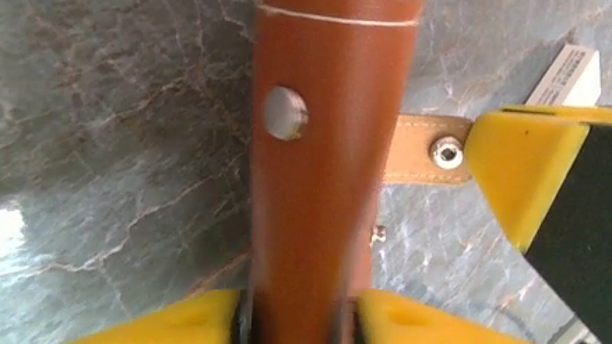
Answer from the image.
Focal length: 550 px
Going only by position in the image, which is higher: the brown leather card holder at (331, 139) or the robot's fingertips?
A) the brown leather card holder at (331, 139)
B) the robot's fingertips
A) the brown leather card holder at (331, 139)

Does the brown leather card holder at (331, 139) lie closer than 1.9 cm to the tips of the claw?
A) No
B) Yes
A) No

